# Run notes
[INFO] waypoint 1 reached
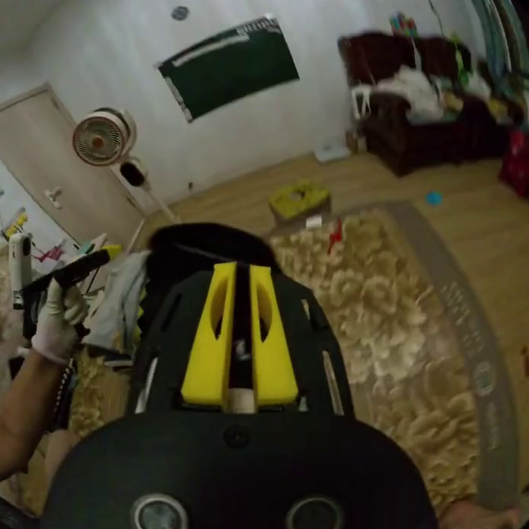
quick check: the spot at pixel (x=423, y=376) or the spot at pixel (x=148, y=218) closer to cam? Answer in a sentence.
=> The spot at pixel (x=423, y=376) is nearer.
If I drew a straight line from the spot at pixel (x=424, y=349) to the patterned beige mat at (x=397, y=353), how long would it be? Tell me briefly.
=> Best guess: 7.0 cm.
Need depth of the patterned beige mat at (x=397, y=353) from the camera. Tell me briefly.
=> Around 41.8 cm.
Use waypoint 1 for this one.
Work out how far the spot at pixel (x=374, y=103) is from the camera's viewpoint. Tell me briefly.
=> Estimated at 128.6 cm.
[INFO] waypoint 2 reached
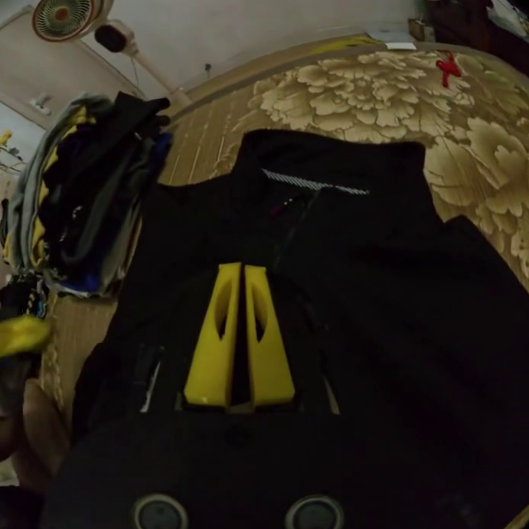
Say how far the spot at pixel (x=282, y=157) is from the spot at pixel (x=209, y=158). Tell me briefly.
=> roughly 14.7 cm
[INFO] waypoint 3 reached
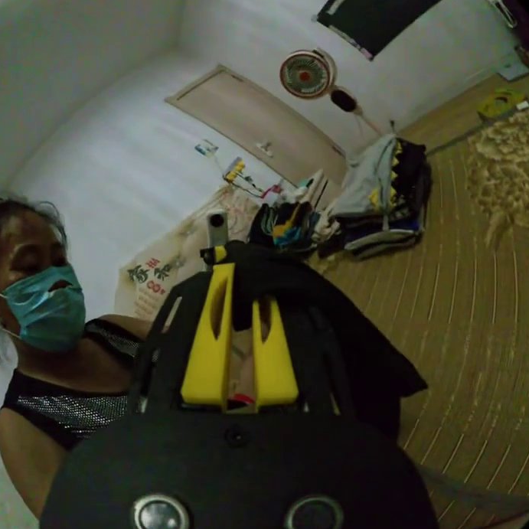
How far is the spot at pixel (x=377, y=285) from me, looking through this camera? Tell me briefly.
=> Depth: 63.5 cm.
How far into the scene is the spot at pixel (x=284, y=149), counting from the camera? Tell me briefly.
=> Around 219.3 cm.
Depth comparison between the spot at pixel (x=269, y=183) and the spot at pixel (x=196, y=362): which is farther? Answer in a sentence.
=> The spot at pixel (x=269, y=183) is the more distant one.
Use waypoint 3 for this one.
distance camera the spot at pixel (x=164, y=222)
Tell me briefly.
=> Approximately 161.2 cm.
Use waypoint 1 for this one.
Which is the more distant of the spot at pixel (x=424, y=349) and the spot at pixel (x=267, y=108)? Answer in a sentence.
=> The spot at pixel (x=267, y=108) is the more distant one.
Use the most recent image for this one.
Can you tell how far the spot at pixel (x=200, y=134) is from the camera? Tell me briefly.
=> About 185.7 cm from the camera.
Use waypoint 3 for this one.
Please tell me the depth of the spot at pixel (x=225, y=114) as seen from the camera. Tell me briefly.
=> 199.5 cm from the camera.
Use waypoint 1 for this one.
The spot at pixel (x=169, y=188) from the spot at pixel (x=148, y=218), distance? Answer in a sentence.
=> They're about 47.4 cm apart.
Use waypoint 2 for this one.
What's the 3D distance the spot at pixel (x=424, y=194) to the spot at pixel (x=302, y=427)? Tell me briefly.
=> 20.4 cm
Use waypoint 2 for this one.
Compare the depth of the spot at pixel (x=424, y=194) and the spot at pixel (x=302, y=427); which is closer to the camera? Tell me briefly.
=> Looks like the spot at pixel (x=302, y=427).
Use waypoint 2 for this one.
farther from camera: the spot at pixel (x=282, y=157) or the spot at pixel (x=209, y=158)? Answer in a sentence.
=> That would be the spot at pixel (x=209, y=158).
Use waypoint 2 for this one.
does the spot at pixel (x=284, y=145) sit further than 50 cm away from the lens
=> No
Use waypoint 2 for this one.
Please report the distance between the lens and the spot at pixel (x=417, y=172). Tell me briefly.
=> 16.3 cm or so.
